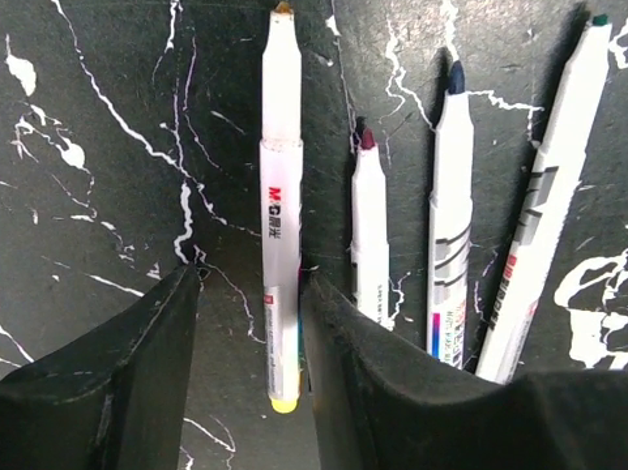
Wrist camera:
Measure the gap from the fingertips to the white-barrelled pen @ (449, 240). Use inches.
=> 2.2
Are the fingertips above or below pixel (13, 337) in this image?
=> above
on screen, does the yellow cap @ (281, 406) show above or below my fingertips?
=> below
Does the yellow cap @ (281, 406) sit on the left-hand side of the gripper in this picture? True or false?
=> false
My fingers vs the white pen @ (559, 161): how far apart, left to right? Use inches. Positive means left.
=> -2.8
